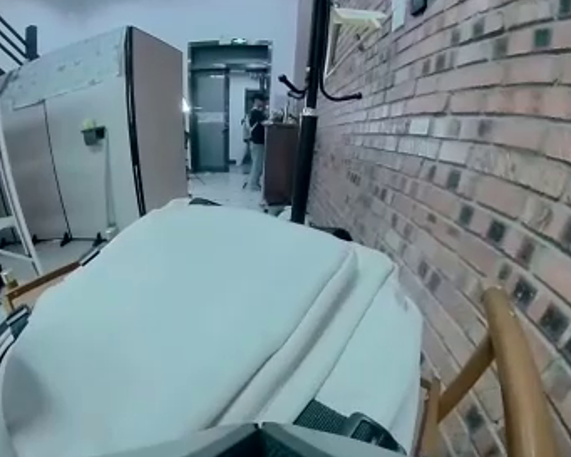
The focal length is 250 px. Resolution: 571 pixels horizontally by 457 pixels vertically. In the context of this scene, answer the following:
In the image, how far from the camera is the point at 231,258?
0.188 meters

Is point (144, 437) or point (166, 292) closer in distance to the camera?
point (144, 437)

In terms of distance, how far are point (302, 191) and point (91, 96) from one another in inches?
80.42

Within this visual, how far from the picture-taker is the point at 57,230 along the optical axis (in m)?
2.046

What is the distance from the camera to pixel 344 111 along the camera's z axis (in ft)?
5.078

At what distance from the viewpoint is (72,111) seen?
5.602 ft

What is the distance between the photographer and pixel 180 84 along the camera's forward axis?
2490 mm

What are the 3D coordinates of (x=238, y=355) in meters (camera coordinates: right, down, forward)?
(-0.025, 0.066, 0.120)

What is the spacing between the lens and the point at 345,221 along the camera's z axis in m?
1.368

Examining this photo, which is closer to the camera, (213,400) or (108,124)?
(213,400)

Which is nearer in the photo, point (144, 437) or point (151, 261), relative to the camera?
point (144, 437)

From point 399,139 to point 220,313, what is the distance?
0.894 metres

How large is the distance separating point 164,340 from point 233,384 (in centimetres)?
5.6

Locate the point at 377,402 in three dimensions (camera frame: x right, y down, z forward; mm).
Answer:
(46, 80, 98)

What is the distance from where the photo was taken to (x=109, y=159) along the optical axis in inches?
73.29

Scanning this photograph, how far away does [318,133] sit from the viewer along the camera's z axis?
2348 mm

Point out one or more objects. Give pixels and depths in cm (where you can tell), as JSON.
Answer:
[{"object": "pole", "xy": [521, 397]}, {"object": "white bag", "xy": [200, 315], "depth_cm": 14.6}]

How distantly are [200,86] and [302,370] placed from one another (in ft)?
17.901
